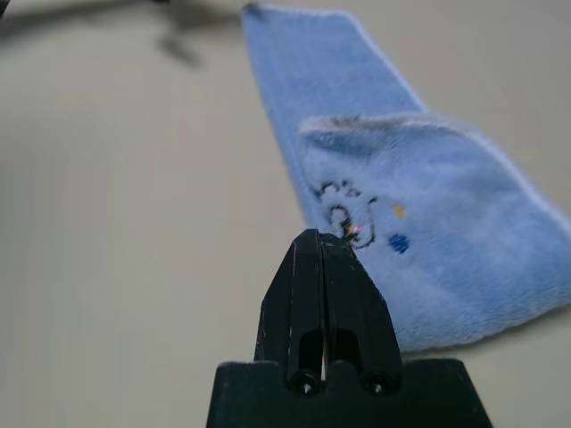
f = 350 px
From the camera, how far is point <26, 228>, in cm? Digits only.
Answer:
20.2
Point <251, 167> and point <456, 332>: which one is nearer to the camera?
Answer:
point <456, 332>
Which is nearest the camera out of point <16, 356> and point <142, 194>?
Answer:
point <16, 356>
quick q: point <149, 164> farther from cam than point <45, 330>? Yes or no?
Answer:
yes
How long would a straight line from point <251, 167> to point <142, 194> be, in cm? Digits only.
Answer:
7.0
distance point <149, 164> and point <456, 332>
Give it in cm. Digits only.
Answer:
20.0
